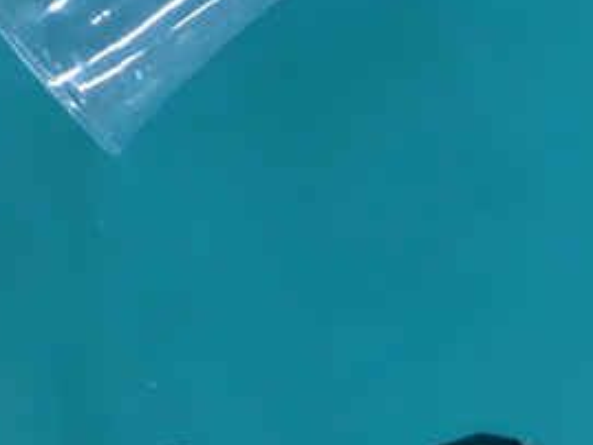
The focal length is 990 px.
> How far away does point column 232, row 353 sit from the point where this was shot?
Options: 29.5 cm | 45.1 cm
45.1 cm
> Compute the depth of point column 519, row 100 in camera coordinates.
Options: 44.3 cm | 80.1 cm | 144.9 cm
44.3 cm
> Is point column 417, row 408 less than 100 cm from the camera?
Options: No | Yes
Yes
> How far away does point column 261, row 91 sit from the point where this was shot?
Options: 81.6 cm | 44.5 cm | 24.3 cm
44.5 cm
